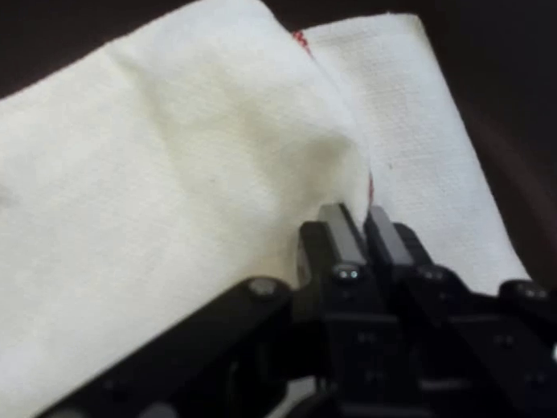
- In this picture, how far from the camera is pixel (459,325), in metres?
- 0.108 m
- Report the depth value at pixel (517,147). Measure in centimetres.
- 20.8 cm
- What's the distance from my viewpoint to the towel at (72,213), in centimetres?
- 16.6 cm
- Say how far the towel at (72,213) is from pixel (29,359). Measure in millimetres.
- 41 mm
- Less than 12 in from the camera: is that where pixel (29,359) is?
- Yes
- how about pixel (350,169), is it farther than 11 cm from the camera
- Yes
